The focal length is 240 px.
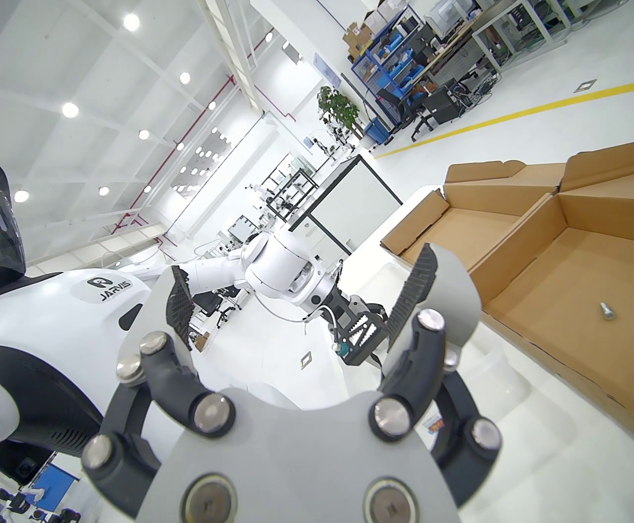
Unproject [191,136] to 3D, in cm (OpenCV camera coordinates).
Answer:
(-272.2, -280.9, 560.8)

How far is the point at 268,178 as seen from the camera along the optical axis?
5.62 metres

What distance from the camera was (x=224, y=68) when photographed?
5128mm

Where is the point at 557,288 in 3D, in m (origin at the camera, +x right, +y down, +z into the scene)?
(0.353, 0.047, 0.304)

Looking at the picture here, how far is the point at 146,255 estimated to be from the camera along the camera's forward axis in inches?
224.38

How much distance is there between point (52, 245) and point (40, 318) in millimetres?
6134

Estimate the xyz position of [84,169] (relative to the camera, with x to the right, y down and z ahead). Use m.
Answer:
(-3.741, -1.449, 3.890)

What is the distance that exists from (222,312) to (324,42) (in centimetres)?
495.3

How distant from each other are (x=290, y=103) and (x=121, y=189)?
4253 mm

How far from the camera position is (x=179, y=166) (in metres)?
5.71

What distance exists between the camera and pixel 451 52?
10.098ft

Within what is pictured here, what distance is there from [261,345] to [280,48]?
6295 millimetres

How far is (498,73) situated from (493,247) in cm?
413.0

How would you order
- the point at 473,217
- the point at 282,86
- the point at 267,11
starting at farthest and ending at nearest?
the point at 282,86, the point at 267,11, the point at 473,217

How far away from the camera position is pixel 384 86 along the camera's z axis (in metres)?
3.79

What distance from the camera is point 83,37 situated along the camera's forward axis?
8.040 feet

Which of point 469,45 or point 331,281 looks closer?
point 331,281

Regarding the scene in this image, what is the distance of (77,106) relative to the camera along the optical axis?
118.39 inches

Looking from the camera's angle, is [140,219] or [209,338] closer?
[209,338]

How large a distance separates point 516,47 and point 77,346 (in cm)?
497.6

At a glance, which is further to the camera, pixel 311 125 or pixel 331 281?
pixel 311 125

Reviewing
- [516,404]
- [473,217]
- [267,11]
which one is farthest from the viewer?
[267,11]

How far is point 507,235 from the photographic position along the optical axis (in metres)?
0.35
